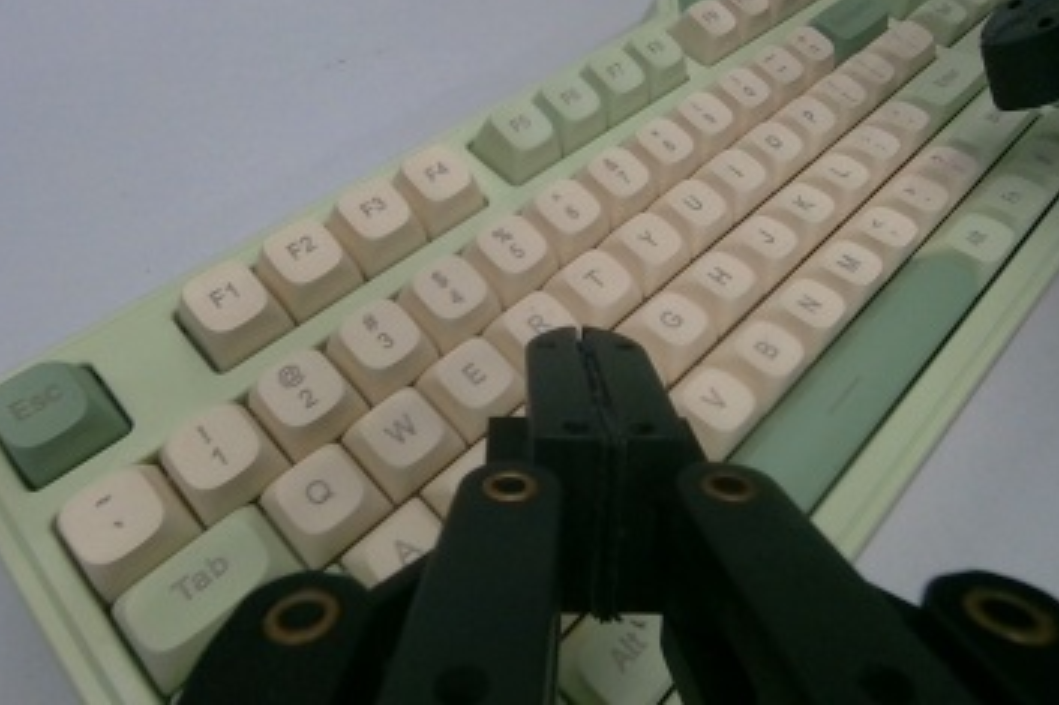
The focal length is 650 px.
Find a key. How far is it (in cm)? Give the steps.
Position in the image: (124, 523)
Endpoints: (94, 484), (152, 564)
Apparent size = sqrt((152 - 94)**2 + (564 - 484)**2) = 99 px
Actual size ~ 1.7 cm
Distance from the camera = focal length * actual size / apparent size = 650 * 1.7 / 99 = 11.2 cm
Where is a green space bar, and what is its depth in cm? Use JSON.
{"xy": [808, 439], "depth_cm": 13.3}
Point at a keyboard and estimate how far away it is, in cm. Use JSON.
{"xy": [760, 193], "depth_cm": 17.5}
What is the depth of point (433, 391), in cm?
13.3
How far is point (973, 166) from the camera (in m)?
0.185
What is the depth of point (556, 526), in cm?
6.3
